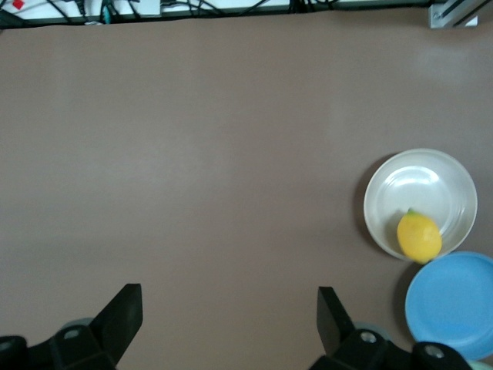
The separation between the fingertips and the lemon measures 0.440 m.
